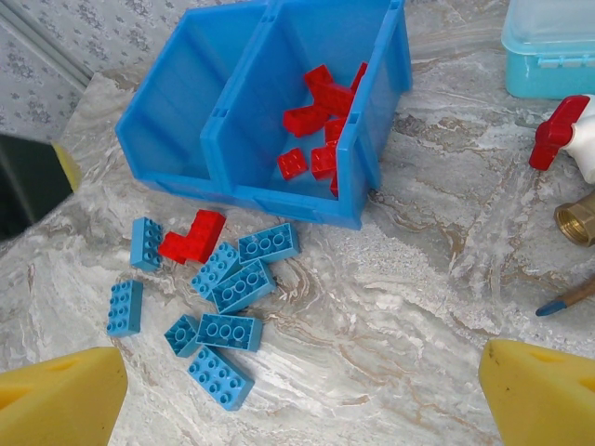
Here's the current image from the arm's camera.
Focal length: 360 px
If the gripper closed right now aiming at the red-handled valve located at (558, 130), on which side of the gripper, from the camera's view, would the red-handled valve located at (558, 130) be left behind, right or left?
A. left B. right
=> B. right
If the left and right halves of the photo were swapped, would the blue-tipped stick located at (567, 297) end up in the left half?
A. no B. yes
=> B. yes
